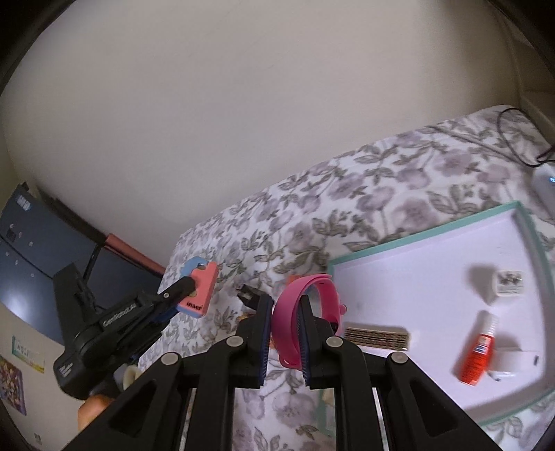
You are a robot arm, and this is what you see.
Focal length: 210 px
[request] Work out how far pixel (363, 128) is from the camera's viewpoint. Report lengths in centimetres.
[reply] 39.1 centimeters.
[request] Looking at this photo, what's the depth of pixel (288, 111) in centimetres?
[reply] Its depth is about 40.6 centimeters.
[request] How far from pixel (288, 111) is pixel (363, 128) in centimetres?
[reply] Best guess: 16.9 centimeters.
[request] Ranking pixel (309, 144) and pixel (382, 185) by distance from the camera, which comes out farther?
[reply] Probably pixel (309, 144).
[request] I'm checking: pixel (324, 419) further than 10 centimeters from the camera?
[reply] Yes
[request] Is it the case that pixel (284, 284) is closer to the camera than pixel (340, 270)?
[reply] No
